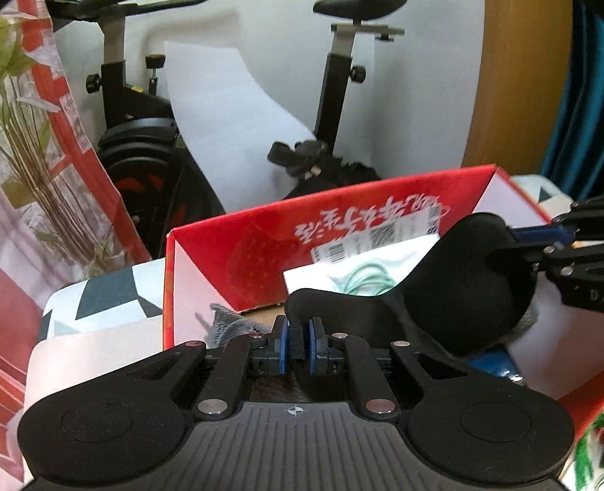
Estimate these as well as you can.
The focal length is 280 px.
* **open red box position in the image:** [241, 260]
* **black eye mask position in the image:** [465, 280]
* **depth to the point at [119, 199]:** 610 mm
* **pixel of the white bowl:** white bowl not found
